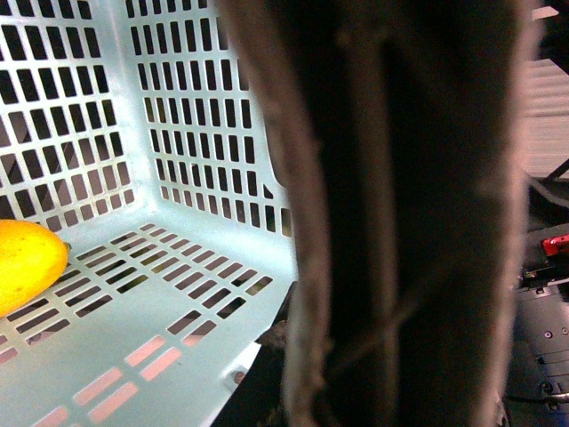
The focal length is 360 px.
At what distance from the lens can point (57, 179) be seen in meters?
0.274

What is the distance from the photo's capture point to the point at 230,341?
21.5cm

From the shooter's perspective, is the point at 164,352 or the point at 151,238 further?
the point at 151,238

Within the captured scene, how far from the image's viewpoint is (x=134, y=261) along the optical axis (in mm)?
281

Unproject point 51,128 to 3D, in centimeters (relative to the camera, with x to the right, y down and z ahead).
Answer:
(-17.3, -6.7, 26.2)

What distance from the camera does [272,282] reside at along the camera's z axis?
264mm

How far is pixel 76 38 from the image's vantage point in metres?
0.265

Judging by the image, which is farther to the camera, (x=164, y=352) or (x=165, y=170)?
(x=165, y=170)

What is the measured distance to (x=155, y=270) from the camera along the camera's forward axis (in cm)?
27.1

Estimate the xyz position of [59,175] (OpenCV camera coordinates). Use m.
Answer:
(-0.175, -0.033, 0.274)

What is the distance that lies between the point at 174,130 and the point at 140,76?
0.053 meters

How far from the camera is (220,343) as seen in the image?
8.39 inches

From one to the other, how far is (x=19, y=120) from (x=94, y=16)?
0.321 feet

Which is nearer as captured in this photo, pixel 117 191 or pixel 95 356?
pixel 95 356

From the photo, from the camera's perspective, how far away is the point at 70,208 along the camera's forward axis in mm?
287

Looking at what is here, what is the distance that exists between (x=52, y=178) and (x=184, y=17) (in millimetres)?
157

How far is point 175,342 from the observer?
0.215 meters

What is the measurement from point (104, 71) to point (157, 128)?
59 millimetres

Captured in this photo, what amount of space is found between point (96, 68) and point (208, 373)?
0.247 m

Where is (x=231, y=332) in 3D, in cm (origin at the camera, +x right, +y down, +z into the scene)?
(-3.2, 7.1, 22.1)

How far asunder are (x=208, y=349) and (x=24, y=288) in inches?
5.12
